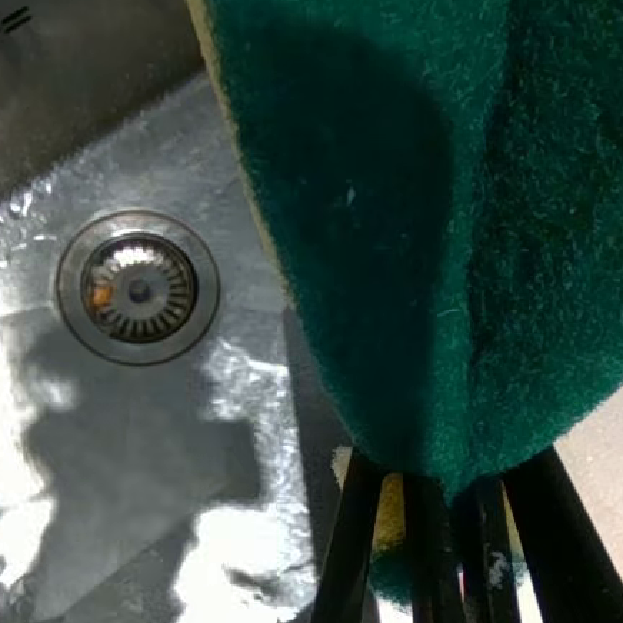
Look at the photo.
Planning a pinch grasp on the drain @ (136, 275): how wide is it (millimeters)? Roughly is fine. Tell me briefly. Close to 119 mm.
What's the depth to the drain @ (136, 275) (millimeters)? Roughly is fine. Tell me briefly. Around 707 mm.
